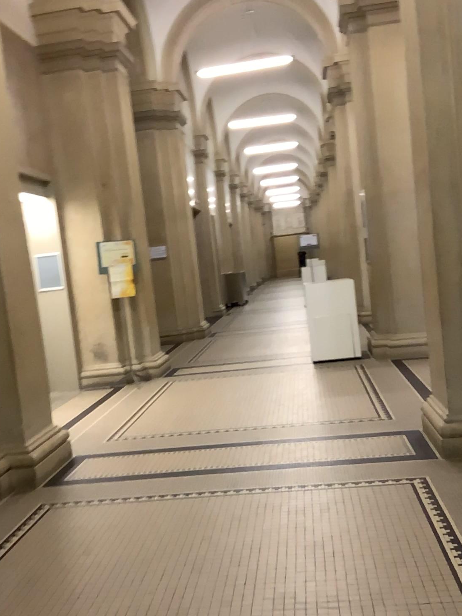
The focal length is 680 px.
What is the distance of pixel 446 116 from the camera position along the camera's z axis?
13.8 feet

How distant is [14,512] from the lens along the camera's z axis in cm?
414

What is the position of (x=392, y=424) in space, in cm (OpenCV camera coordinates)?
(119, 86, 500)

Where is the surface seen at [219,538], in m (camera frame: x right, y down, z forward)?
(-0.06, 1.18, 3.46)

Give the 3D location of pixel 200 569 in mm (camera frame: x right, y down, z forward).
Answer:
(-141, 1213, 3120)

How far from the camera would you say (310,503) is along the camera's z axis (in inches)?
150

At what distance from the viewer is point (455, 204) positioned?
13.7 ft

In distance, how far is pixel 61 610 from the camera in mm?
2884

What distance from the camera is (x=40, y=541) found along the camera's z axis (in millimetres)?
3656

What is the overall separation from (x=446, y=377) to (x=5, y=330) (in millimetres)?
3029

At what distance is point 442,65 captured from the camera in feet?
13.8

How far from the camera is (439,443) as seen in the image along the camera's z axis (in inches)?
172

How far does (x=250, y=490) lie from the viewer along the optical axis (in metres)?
4.12

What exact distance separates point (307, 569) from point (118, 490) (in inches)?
67.4
